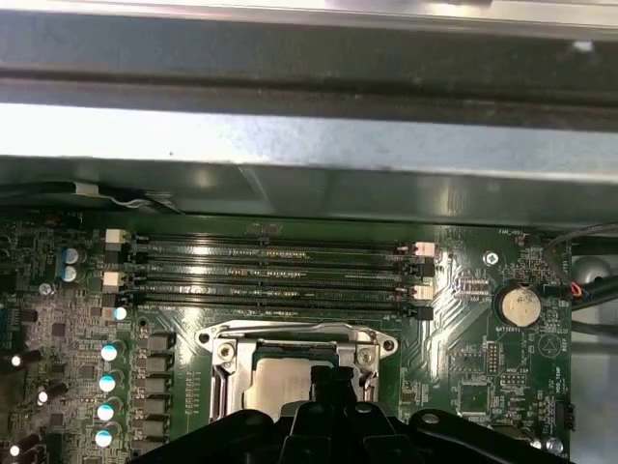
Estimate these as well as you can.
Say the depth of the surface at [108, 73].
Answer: Approximately 4.9cm.
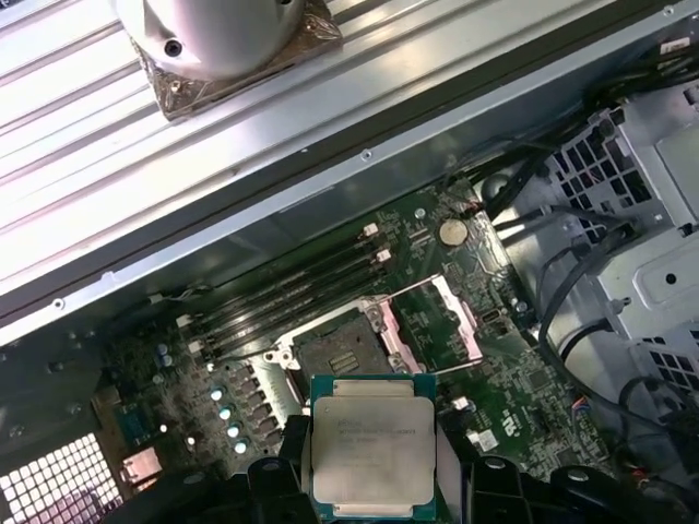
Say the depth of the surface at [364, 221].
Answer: Approximately 32.1cm.
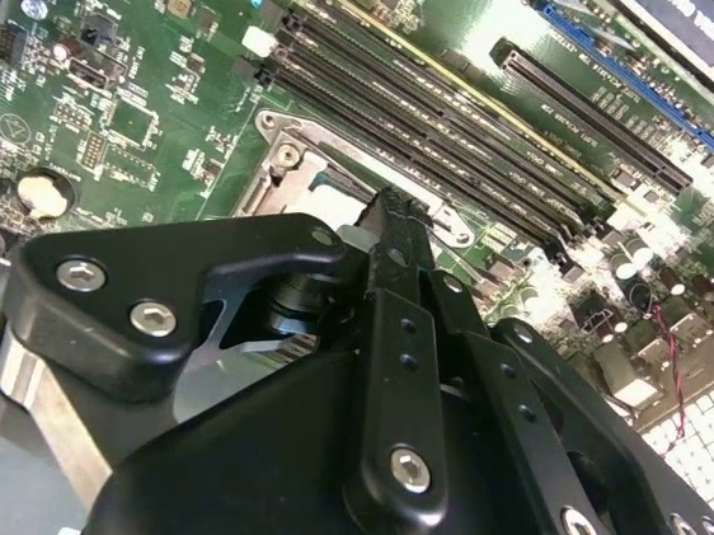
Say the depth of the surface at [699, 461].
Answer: Approximately 20.5cm.
